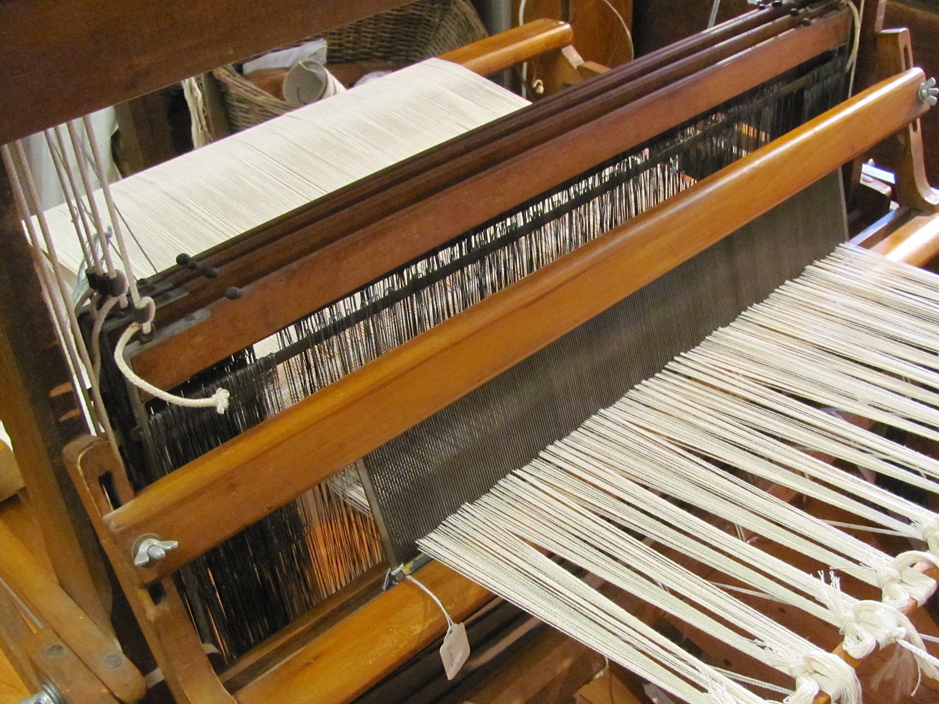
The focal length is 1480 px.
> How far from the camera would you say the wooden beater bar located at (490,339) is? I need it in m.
around 1.57 m
